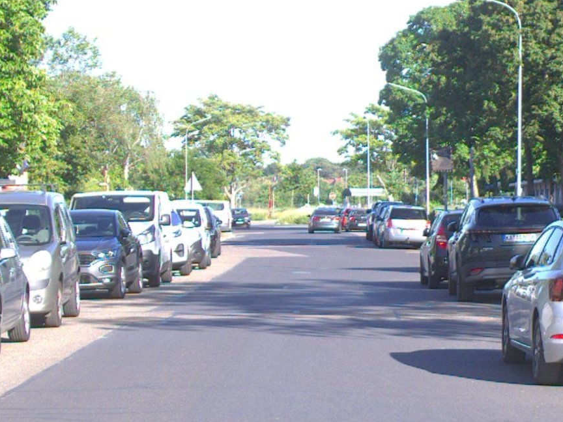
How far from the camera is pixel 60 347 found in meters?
24.4

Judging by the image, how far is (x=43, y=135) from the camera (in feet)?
161

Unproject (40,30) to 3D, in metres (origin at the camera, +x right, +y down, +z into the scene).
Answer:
(-5.29, -3.93, 49.26)

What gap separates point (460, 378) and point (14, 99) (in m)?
29.6

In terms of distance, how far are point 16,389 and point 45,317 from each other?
7.18 meters

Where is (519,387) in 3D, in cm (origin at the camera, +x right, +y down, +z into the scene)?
(202, 149, 1897)

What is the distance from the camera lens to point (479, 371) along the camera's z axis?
67.1 ft

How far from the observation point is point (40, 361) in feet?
72.4

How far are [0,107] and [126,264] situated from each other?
12014 mm

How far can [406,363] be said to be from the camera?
70.1 feet

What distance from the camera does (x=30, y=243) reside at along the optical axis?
25.6m

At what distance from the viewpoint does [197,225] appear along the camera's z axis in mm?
52642

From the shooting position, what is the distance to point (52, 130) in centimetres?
4892

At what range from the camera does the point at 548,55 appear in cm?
7810

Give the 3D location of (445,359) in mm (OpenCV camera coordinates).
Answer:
(1610, 1449, 21922)

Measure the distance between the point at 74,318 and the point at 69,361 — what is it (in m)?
7.00
